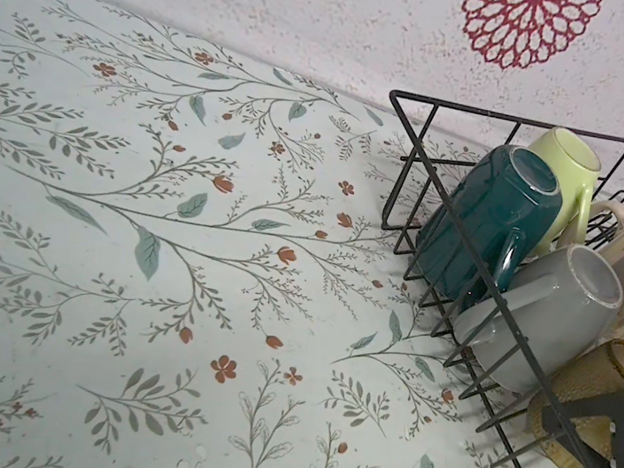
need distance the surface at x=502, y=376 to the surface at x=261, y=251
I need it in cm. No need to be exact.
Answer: 21 cm
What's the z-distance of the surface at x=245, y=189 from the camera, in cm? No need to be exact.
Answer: 43 cm
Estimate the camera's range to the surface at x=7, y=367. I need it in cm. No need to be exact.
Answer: 29 cm
